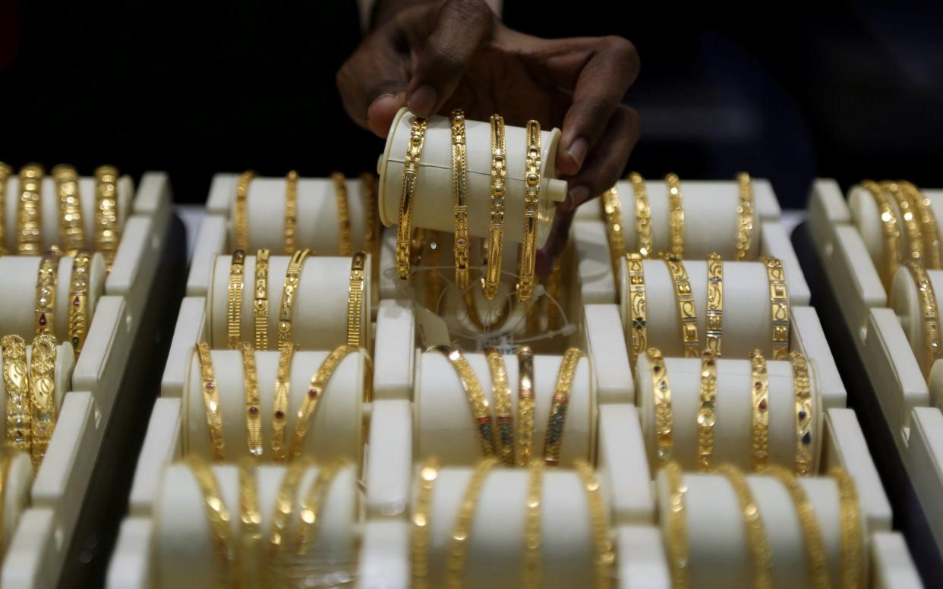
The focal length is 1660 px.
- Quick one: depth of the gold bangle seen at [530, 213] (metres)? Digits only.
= 0.575
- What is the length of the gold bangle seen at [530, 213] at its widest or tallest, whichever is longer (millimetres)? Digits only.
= 63
